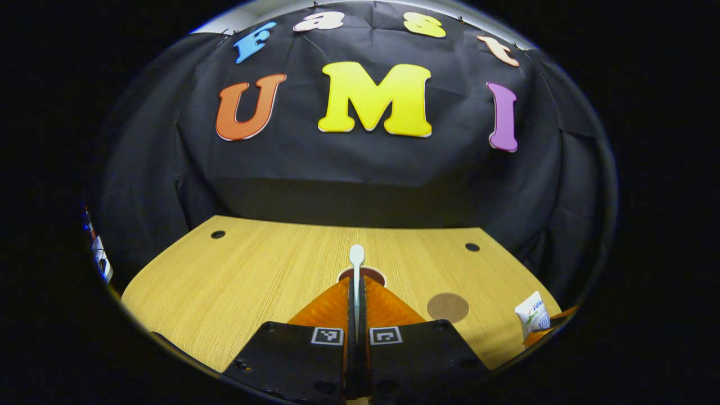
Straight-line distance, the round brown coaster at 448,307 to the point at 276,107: 754 millimetres.
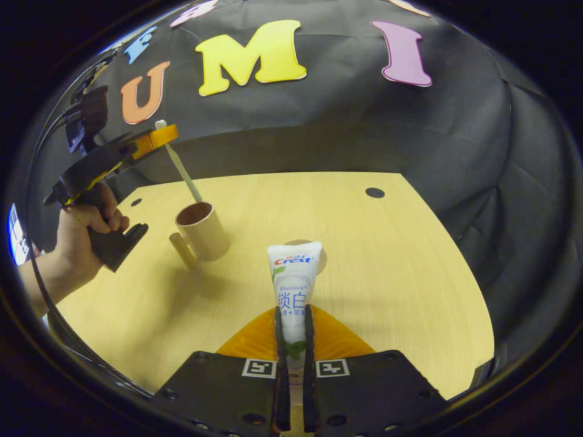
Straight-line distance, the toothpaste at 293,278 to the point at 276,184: 431 millimetres.
